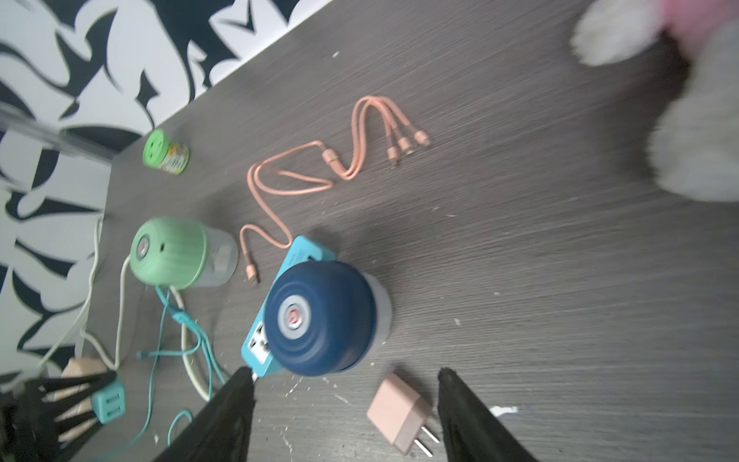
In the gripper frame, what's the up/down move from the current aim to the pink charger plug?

A correction of 150 mm down.

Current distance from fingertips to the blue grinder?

Around 91 mm to the blue grinder.

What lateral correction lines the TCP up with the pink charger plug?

38 mm right, more or less.

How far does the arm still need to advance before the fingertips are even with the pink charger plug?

75 mm forward.

